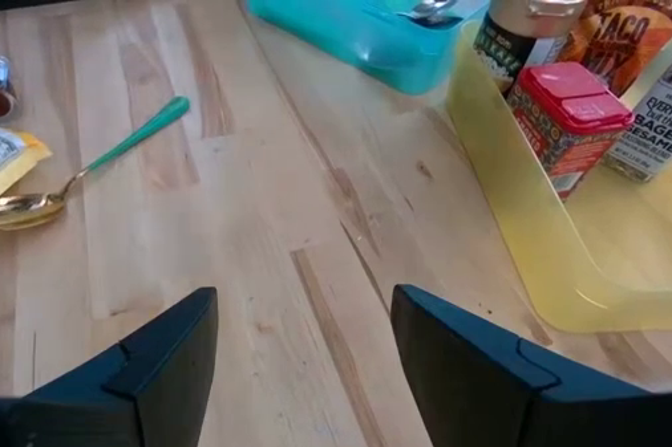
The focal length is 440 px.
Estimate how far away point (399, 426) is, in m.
0.23
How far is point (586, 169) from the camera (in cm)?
29.3
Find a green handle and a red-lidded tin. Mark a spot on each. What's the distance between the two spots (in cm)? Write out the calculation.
Green handle: pixel (177, 106), depth ≈ 38.7 cm
Red-lidded tin: pixel (573, 118), depth ≈ 26.3 cm
Offset in the image plane ≈ 27.3 cm
Depth offset = 38.7 - 26.3 = 12.4 cm
Distance = √(offset in the image plane² + depth offset²) = √(27.3² + 12.4²) = 30.0 cm
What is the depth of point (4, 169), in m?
0.30
